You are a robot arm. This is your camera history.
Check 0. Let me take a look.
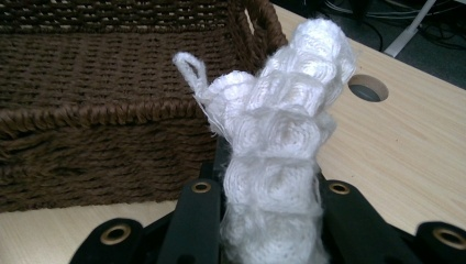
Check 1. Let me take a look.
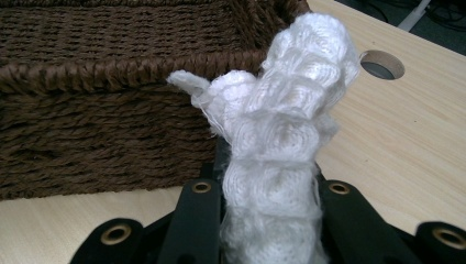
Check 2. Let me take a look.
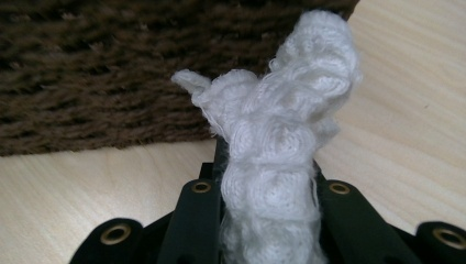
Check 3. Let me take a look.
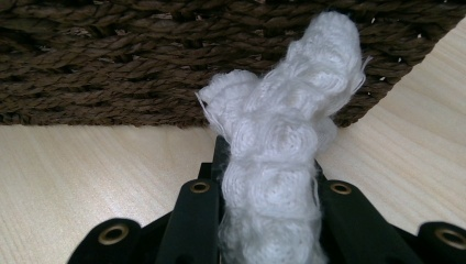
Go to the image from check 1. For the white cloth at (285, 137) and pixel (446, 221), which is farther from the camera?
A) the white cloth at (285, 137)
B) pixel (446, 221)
B)
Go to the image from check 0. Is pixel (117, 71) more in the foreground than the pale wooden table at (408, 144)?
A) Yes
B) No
B)
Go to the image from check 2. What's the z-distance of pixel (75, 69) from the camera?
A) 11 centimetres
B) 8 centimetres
B)
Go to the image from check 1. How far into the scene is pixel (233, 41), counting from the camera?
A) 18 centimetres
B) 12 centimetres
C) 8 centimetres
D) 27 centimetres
D)
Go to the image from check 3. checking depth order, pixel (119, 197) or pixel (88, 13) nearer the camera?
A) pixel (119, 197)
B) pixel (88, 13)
B)
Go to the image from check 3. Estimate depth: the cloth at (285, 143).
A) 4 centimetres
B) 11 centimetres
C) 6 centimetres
C)
